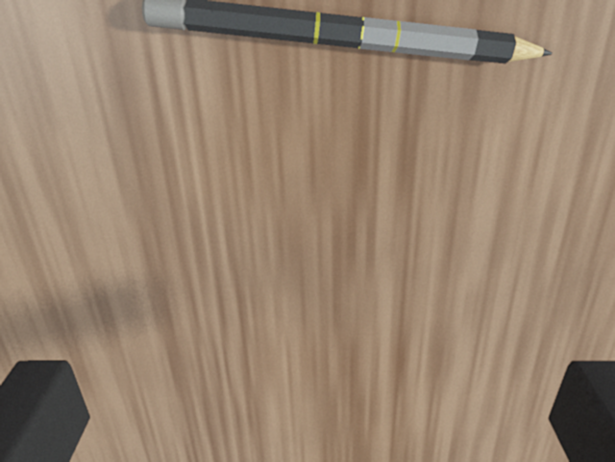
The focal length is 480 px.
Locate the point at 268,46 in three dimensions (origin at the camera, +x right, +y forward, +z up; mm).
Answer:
(-12, 145, 56)

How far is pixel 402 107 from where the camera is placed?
0.154 meters

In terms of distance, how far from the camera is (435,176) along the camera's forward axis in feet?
0.543

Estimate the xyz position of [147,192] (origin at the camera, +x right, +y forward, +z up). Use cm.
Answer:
(-5.6, 16.8, 1.3)

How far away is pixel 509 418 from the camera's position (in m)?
0.223

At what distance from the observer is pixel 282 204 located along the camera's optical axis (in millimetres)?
170

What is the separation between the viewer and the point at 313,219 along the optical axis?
0.568 feet

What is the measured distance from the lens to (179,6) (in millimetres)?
133

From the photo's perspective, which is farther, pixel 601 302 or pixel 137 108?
pixel 601 302

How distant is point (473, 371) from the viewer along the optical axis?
209 millimetres

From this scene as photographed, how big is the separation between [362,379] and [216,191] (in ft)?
0.350

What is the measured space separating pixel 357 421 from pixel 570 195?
134mm

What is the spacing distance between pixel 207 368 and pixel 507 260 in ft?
0.432

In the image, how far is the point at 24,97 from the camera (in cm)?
15.2

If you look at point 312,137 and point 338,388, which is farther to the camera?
point 338,388

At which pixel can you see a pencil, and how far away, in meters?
(338, 30), 0.136 meters

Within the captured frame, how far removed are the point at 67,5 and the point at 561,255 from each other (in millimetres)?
187
